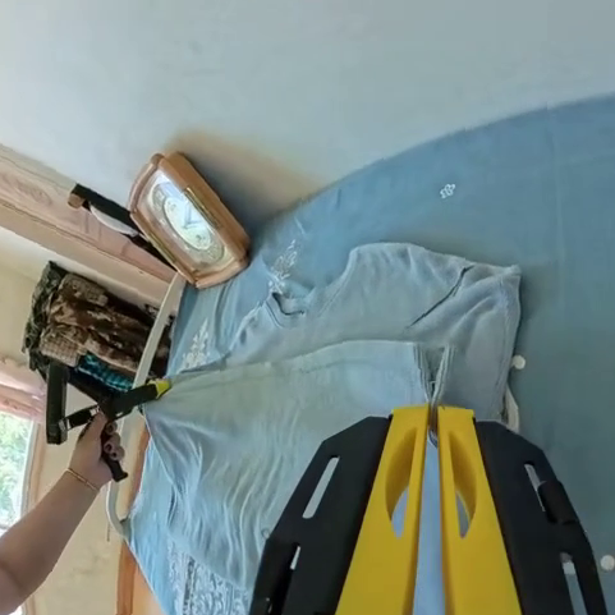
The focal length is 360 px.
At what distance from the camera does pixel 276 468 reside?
19.12 inches

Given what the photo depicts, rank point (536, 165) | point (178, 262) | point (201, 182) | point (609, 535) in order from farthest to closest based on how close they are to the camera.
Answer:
point (178, 262)
point (201, 182)
point (536, 165)
point (609, 535)

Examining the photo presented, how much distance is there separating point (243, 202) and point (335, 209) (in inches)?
15.86

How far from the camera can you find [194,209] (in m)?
0.989

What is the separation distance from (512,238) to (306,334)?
35.6cm

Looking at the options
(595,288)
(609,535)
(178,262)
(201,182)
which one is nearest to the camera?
(609,535)

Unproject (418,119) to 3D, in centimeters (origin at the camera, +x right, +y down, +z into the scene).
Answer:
(17.1, -35.0, 61.2)

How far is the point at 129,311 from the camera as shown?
8.003ft

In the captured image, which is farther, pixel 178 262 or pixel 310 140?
pixel 178 262

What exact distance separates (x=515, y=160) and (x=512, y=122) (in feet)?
0.342

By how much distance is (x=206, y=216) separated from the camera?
3.135 ft

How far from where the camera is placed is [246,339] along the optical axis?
0.812m

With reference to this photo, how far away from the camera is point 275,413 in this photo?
547 mm

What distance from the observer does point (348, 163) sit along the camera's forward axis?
0.790 metres

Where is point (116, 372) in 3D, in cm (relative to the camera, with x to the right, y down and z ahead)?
(-137.7, 36.1, 246.8)

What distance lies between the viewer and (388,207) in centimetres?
61.5

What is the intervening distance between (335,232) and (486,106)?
0.353 m

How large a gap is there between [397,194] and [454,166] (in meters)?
0.113

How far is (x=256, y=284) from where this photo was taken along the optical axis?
0.930m

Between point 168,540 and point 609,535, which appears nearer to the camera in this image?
point 609,535

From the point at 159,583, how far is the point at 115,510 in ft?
1.466

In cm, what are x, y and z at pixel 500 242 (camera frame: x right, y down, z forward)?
(21.9, -8.9, 39.1)

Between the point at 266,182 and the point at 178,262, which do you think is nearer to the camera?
the point at 266,182
